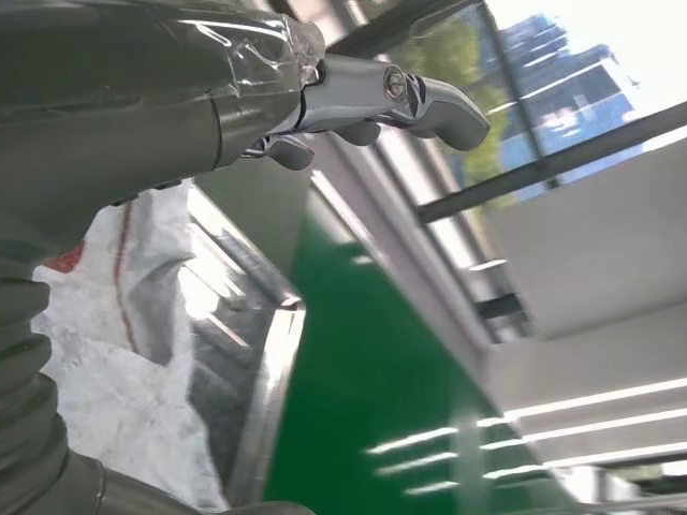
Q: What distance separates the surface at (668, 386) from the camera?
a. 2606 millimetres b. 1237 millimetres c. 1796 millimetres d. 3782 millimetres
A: a
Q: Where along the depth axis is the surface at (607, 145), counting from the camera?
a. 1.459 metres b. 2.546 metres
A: b
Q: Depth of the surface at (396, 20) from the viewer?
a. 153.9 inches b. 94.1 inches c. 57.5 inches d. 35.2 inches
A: b
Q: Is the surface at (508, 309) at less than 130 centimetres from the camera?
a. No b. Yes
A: a
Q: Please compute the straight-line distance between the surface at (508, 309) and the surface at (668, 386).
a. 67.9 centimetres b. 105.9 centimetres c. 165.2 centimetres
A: b
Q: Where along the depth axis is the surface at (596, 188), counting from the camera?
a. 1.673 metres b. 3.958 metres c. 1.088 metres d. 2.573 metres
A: d
